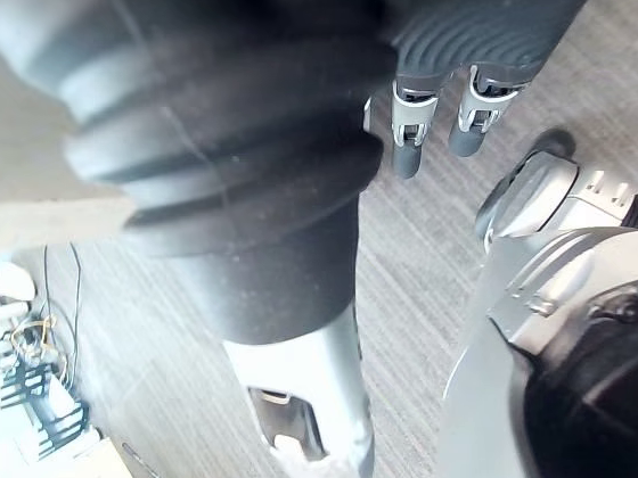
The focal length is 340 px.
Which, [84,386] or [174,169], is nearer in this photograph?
[174,169]

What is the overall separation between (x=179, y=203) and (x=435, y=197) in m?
0.603

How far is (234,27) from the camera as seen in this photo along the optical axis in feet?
0.199

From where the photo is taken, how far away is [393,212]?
2.111ft

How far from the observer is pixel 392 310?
0.679m

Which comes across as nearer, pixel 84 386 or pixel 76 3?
pixel 76 3

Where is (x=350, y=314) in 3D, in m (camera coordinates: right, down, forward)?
(0.006, 0.014, 0.063)

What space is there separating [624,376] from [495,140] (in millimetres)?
521

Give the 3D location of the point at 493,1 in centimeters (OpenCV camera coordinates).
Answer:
(5.2, -7.1, 10.7)

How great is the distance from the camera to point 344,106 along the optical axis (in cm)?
7.6

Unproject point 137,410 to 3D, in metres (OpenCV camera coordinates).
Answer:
(-0.647, 0.612, 1.179)

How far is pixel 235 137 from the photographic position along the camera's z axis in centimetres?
6.7

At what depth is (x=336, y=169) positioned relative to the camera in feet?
0.251

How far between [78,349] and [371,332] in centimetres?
121.6

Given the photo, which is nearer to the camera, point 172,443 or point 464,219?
point 464,219

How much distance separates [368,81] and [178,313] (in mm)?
1026

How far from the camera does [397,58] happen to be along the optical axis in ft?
0.311

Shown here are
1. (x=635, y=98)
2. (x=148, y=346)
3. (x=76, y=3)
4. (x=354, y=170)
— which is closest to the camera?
(x=76, y=3)

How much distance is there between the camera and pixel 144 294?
1.031 m

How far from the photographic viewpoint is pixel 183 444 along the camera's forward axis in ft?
3.604

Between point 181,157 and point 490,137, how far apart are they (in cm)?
59.7

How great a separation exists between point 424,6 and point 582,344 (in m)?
0.126

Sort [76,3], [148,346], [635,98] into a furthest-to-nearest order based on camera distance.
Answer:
[148,346], [635,98], [76,3]
